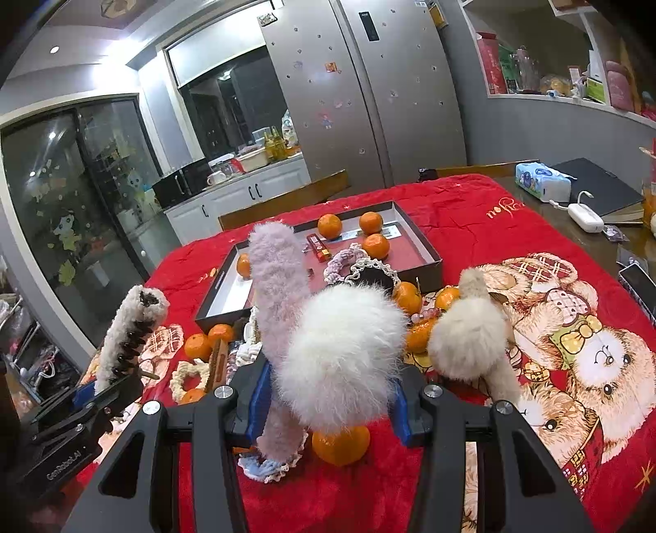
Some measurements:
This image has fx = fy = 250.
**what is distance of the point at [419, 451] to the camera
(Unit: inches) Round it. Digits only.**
6

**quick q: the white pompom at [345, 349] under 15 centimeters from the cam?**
yes

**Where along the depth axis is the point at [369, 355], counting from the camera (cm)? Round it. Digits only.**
8

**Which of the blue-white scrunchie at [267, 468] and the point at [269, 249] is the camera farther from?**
blue-white scrunchie at [267, 468]

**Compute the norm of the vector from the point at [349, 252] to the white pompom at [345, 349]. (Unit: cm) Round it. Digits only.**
28

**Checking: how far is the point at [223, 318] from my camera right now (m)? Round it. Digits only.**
0.29

